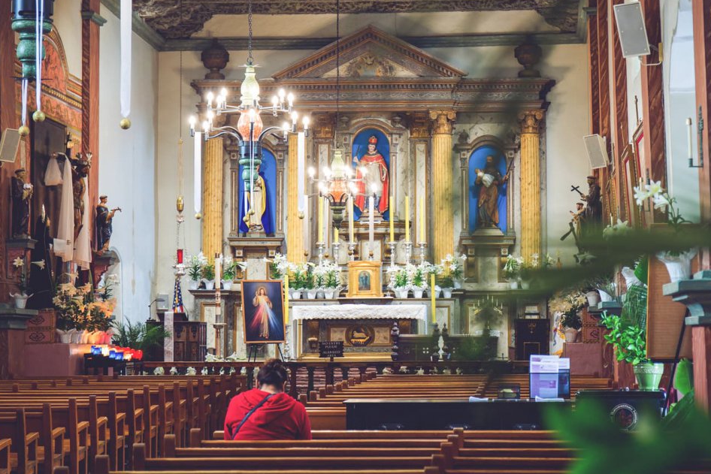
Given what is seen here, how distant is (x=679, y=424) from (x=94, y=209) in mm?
17813

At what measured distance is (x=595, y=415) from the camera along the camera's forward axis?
48cm

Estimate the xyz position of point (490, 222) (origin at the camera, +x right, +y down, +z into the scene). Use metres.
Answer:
(2.39, -0.25, 19.53)

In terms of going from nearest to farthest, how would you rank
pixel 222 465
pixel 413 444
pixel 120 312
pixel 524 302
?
pixel 524 302 → pixel 222 465 → pixel 413 444 → pixel 120 312

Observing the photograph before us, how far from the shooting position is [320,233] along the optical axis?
841 inches

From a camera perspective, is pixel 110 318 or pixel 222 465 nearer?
pixel 222 465

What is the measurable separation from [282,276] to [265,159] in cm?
266

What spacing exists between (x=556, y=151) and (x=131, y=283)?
8.35 meters

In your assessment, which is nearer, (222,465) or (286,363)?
(222,465)

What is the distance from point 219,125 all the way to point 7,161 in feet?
22.8

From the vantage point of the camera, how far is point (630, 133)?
11.9m

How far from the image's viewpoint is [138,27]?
816 inches

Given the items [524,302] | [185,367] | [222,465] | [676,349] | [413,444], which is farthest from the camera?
[185,367]

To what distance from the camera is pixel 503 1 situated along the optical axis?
10.8 m

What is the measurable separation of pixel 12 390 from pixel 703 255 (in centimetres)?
630

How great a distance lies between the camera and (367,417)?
7.86 metres

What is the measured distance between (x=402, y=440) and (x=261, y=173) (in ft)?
53.7

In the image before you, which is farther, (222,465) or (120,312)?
(120,312)

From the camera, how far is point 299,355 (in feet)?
66.9

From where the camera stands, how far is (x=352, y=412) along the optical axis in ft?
25.9

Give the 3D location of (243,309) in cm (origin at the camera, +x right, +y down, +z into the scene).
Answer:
(-193, 126, 1948)

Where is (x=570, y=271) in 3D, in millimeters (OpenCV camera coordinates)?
(110, 18, 565)

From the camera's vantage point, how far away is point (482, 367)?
2.50 ft
